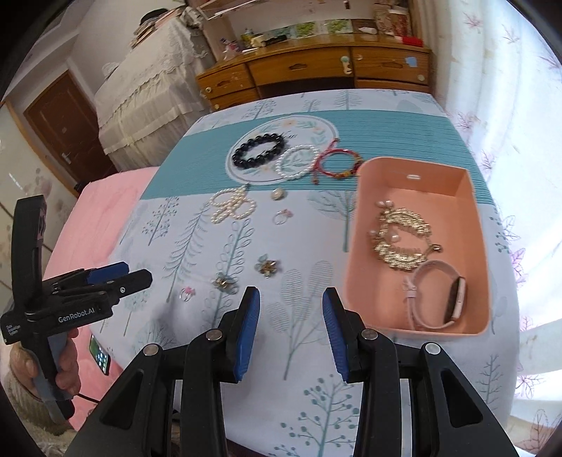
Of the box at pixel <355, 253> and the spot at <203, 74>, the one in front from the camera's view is the box at pixel <355, 253>.
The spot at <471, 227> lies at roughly 16.1 centimetres from the camera.
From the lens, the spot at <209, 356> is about 6.5 centimetres away.
